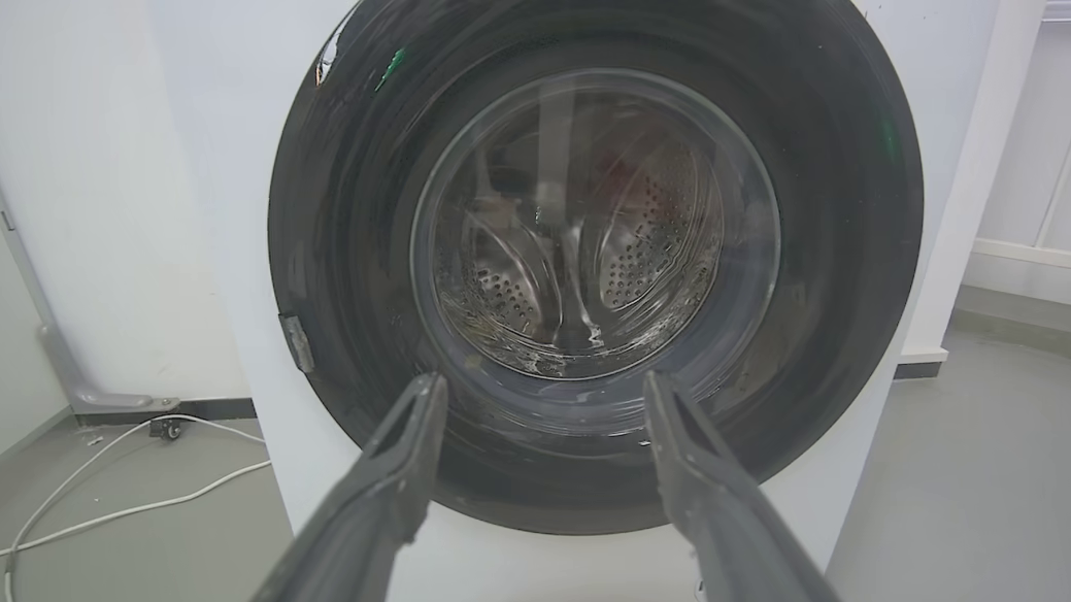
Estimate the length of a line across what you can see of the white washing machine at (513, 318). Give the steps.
Physical span: about 54.4 cm
Edge pixels: (232, 322), (902, 313)
Apparent span = sqrt((902 - 232)^2 + (322 - 313)^2) = 670 px
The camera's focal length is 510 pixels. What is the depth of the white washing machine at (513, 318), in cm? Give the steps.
Depth = focal length * physical span / apparent span = 510 * 54.4 / 670 = 41.4 cm
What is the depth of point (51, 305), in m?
0.961
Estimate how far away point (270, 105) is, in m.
0.346
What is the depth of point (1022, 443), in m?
0.985
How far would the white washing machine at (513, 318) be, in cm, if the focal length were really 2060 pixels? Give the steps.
Depth = focal length * physical span / apparent span = 2060 * 54.4 / 670 = 167.3 cm
